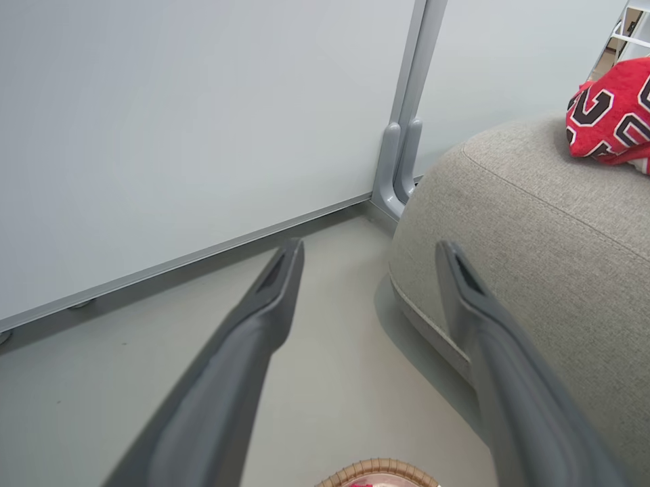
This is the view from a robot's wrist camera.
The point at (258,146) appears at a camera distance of 19.6 inches.
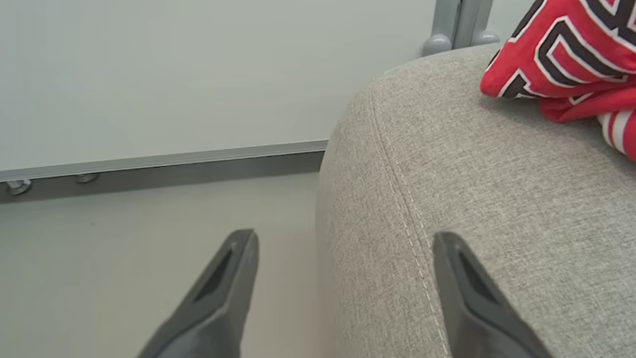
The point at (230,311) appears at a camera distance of 3.4 inches.
